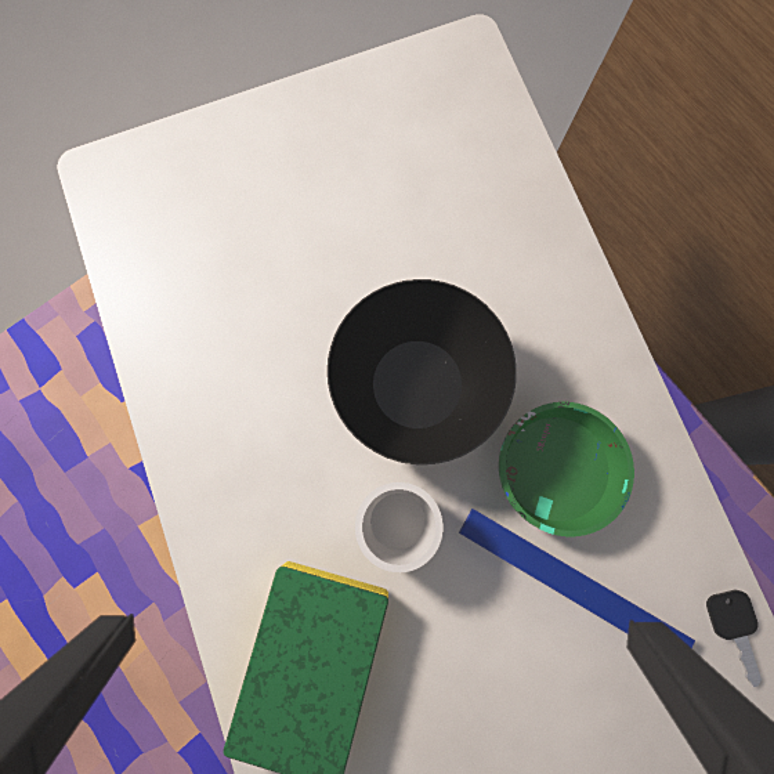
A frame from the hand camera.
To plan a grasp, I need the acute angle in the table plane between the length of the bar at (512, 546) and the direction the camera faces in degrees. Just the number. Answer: 57
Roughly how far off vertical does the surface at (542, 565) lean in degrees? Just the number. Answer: 90
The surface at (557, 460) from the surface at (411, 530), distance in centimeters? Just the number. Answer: 9.6
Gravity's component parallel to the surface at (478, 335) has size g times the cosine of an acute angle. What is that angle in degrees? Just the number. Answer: 28
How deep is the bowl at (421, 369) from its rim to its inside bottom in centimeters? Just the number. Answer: 4.5
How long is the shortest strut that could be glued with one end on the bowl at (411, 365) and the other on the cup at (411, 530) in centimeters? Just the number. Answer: 1.0
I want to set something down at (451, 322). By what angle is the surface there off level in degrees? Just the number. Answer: 54
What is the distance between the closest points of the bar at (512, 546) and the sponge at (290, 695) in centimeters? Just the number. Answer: 5.3
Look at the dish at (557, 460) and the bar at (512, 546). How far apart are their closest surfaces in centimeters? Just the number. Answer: 1.0
